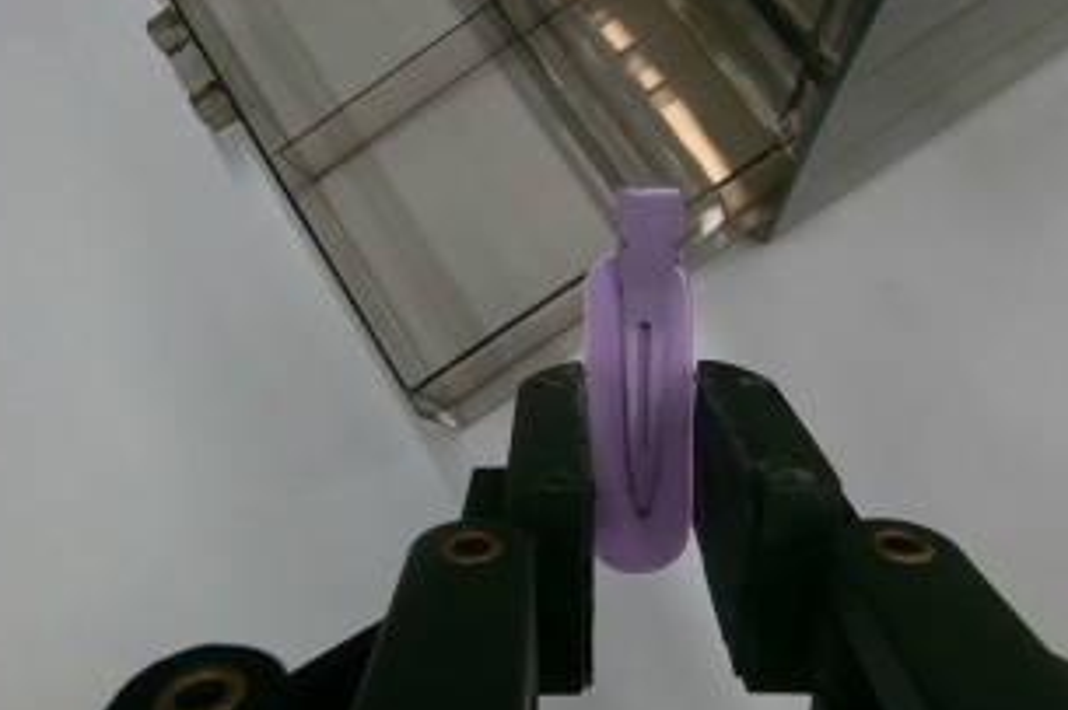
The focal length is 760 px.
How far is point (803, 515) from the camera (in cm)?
7.5
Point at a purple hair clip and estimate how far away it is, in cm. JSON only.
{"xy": [639, 389], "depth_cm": 9.5}
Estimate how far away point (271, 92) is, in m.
0.20
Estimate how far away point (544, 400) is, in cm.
9.3
